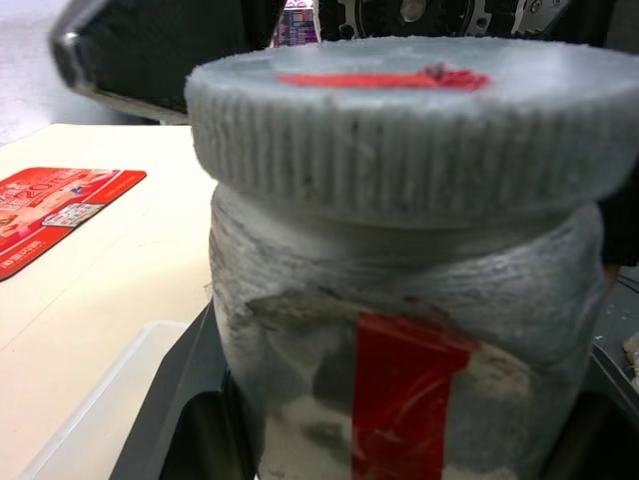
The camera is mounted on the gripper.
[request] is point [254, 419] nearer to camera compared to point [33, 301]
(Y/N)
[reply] Y
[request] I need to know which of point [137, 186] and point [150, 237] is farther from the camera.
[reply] point [137, 186]
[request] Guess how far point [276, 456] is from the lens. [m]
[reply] 0.062 metres
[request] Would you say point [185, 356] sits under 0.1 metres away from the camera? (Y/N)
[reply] Y
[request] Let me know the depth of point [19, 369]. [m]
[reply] 0.280 metres
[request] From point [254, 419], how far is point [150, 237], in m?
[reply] 0.409 metres
